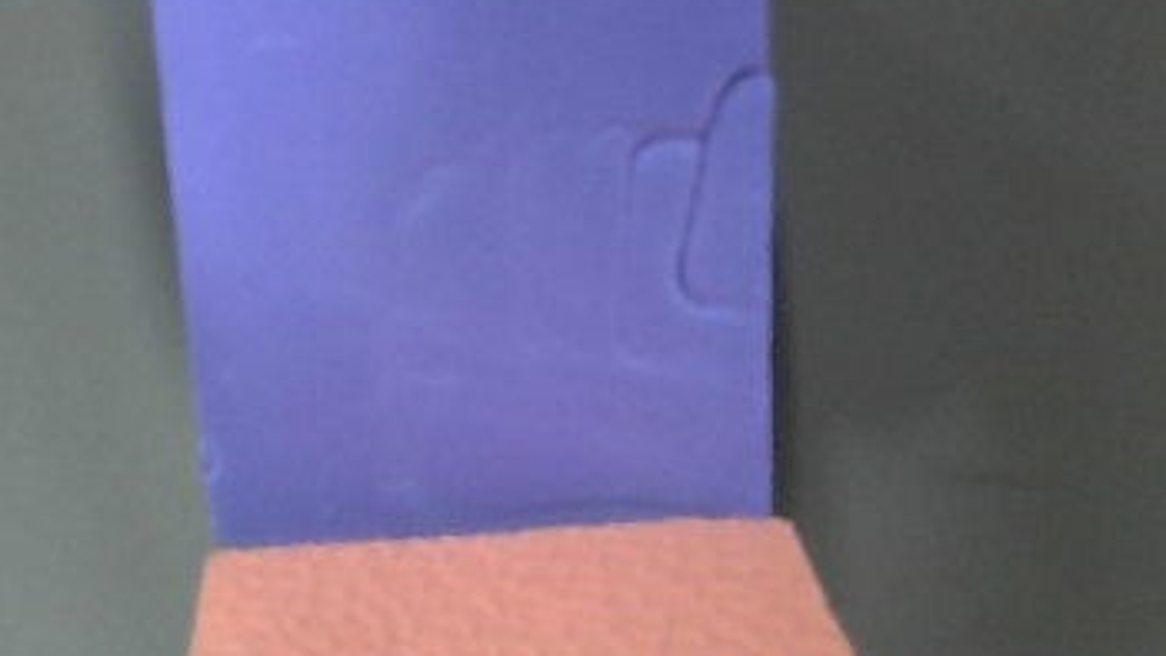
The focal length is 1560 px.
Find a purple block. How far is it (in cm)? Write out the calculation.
Pixel: (478, 148)
Endpoints: (182, 243), (771, 206)
Span in the image = sqrt((771 - 182)**2 + (243 - 206)**2) = 590 px
Physical span ~ 5.8 cm
Distance from the camera = focal length * physical span / span in the image = 1560 * 5.8 / 590 = 15.3 cm
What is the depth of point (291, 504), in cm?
16.2
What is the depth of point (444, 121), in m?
0.151
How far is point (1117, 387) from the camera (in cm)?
20.8
